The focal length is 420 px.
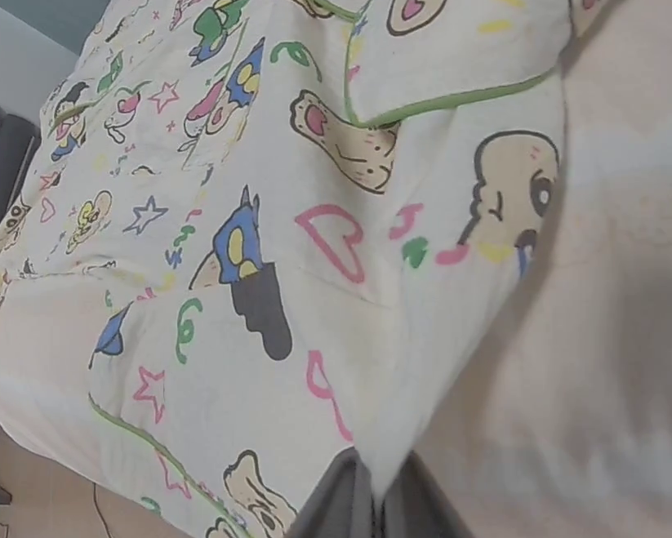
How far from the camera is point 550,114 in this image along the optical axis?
0.311 feet

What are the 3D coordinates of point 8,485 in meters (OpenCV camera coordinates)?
(-1.309, 0.883, 1.364)

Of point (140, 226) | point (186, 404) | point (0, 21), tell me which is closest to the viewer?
point (186, 404)

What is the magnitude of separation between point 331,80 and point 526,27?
2.67 inches

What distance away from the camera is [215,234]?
0.14 m

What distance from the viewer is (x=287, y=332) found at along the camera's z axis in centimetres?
10.8

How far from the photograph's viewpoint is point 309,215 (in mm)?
110

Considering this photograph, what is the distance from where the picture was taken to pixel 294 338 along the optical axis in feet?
0.35

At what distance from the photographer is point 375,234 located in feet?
0.36

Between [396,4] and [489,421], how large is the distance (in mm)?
118

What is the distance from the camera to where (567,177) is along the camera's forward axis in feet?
0.32

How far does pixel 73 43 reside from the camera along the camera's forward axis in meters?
1.81

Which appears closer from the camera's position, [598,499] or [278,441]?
[598,499]

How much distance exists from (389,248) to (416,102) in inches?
1.48

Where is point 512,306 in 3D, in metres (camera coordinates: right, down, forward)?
(0.043, 0.010, 0.099)

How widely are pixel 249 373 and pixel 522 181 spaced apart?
8.6cm

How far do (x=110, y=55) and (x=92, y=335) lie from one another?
30.8cm

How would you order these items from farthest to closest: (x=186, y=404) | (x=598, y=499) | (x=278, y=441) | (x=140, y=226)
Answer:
(x=140, y=226), (x=186, y=404), (x=278, y=441), (x=598, y=499)

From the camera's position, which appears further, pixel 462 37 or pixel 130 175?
pixel 130 175

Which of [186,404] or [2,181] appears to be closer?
[186,404]

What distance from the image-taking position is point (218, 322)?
0.13 metres

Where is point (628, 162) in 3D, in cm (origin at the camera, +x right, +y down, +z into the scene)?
(7.2, -2.5, 8.8)

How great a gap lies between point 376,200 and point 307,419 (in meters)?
0.06
